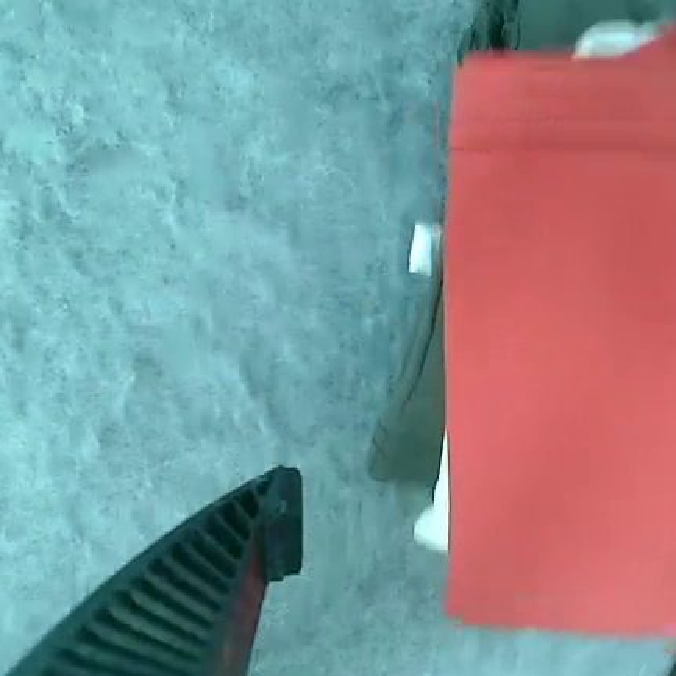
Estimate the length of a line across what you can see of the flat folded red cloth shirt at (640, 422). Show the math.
True span ≈ 15.3 cm
Endpoints: (640, 44), (640, 634)
Span in the image = 634 - 44 = 590 px
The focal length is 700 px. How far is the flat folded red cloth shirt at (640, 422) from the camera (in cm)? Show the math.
Depth = focal length * true span / span in the image = 700 * 15.3 / 590 = 18.2 cm
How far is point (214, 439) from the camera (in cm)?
24.5
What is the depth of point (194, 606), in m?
0.095
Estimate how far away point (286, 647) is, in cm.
26.6
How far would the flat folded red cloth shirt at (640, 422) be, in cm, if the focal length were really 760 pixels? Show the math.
Depth = focal length * true span / span in the image = 760 * 15.3 / 590 = 19.7 cm
